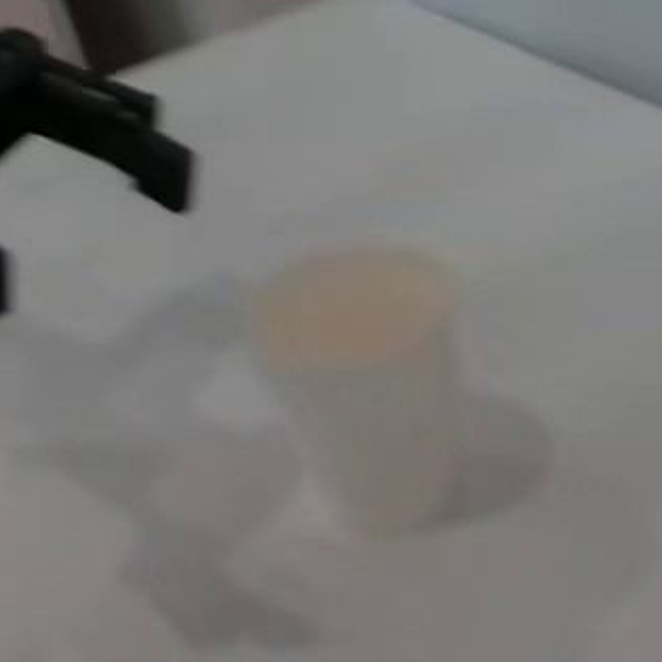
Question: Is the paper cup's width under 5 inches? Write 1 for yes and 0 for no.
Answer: 1

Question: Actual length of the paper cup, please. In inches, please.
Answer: 3.9 inches

